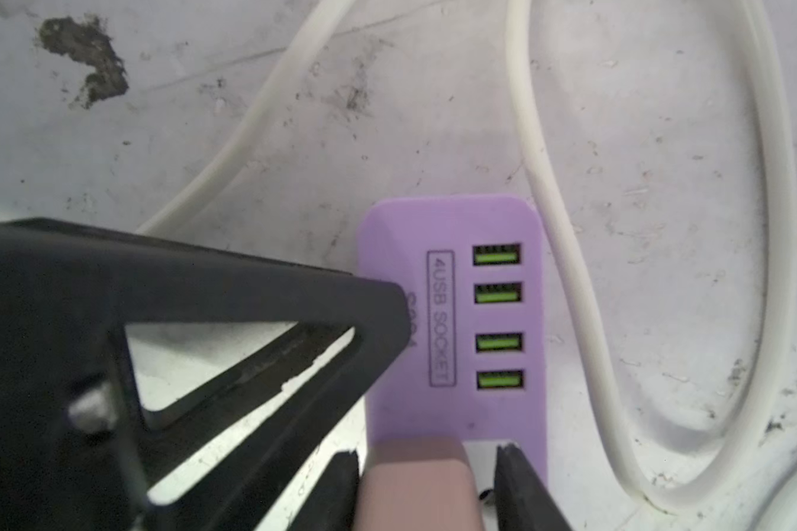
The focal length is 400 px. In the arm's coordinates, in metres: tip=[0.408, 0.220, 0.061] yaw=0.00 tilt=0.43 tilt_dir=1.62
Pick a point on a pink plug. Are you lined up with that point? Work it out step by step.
Pink plug: pixel (417, 512)
Going straight down, the gripper lands at: (419, 470)
Offset right in the image ≈ 0.000 m
Offset up in the image ≈ 0.006 m (measured parallel to the ground, though from here the point appears below the landing spot)
Image right, in the arm's axes = (cos(yaw), sin(yaw)) = (cos(0.00), sin(0.00)) = (1.000, 0.000)
Image up, in the arm's axes = (-sin(yaw), cos(yaw)) = (0.000, 1.000)
Move = offset right * image right + offset up * image up = 0.000 * (1.000, 0.000) + 0.006 * (0.000, 1.000) = (0.000, 0.006) m
Goal = tip + move = (0.408, 0.220) + (0.000, 0.006) = (0.408, 0.226) m
Distance to move = sqrt(0.000^2 + 0.006^2) = 0.006 m
Lined up (within 0.02 m)? 0.006 < 0.02, so yes
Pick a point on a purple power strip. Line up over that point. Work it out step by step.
Purple power strip: pixel (397, 242)
Going straight down, the gripper lands at: (419, 470)
Offset right in the image ≈ -0.006 m
Offset up in the image ≈ 0.050 m
Image right, in the arm's axes = (cos(yaw), sin(yaw)) = (cos(0.00), sin(0.00)) = (1.000, 0.000)
Image up, in the arm's axes = (-sin(yaw), cos(yaw)) = (0.000, 1.000)
Move = offset right * image right + offset up * image up = -0.006 * (1.000, 0.000) + 0.050 * (0.000, 1.000) = (-0.006, 0.050) m
Goal = tip + move = (0.408, 0.220) + (-0.006, 0.050) = (0.402, 0.270) m
Distance to move = sqrt((-0.006)^2 + 0.050^2) = 0.050 m
Lined up before moving (within 0.02 m)? 0.050 >= 0.02, so no
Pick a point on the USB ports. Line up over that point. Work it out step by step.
USB ports: pixel (498, 292)
Going straight down, the gripper lands at: (419, 470)
Offset right in the image ≈ 0.019 m
Offset up in the image ≈ 0.038 m
Image right, in the arm's axes = (cos(yaw), sin(yaw)) = (cos(0.00), sin(0.00)) = (1.000, 0.000)
Image up, in the arm's axes = (-sin(yaw), cos(yaw)) = (0.000, 1.000)
Move = offset right * image right + offset up * image up = 0.019 * (1.000, 0.000) + 0.038 * (0.000, 1.000) = (0.019, 0.038) m
Goal = tip + move = (0.408, 0.220) + (0.019, 0.038) = (0.427, 0.258) m
Distance to move = sqrt(0.019^2 + 0.038^2) = 0.042 m
Lined up before moving (within 0.02 m)? 0.042 >= 0.02, so no
